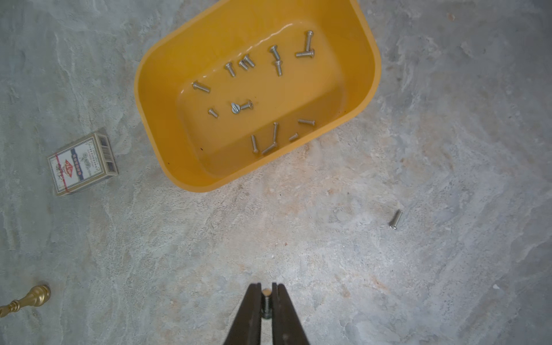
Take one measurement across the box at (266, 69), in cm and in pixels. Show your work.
Physical size ~ 23.9 cm
Edges: (146, 131), (365, 19)
Size in the image = sqrt((365 - 146)**2 + (131 - 19)**2) = 246 px
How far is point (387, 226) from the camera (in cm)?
23.5
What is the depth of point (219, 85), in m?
0.259
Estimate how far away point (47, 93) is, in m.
0.301
